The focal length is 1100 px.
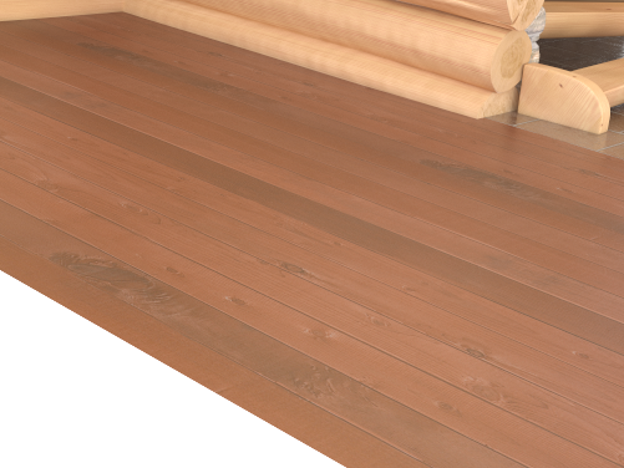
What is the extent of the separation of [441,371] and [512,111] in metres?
3.21

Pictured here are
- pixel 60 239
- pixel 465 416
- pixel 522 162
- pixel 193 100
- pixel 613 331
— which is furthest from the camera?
pixel 193 100

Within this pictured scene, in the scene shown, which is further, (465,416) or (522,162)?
(522,162)

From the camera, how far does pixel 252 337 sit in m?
3.31

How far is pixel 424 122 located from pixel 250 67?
4.30ft

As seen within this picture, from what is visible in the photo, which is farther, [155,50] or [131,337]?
[155,50]

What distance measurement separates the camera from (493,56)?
5.79 meters

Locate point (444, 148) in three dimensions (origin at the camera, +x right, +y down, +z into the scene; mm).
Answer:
(636, -410, 5330)

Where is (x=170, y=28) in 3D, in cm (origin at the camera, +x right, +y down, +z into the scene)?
(-91, -133, 746)

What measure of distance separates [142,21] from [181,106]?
6.87 feet

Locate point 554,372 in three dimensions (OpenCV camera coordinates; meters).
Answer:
(0.72, 0.41, 3.21)

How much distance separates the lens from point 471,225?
4.35 metres

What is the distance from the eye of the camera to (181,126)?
211 inches

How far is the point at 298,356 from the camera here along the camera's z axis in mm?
3218

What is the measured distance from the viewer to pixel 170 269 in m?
3.76

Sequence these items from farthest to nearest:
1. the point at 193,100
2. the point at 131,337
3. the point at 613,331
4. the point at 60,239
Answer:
1. the point at 193,100
2. the point at 60,239
3. the point at 613,331
4. the point at 131,337

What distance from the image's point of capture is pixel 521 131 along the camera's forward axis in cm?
573

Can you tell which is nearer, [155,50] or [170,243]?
[170,243]

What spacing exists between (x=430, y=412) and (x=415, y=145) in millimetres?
2572

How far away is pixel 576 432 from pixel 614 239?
1.59 m

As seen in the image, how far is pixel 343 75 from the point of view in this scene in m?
6.49

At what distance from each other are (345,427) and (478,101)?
133 inches

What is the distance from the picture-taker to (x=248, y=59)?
680cm
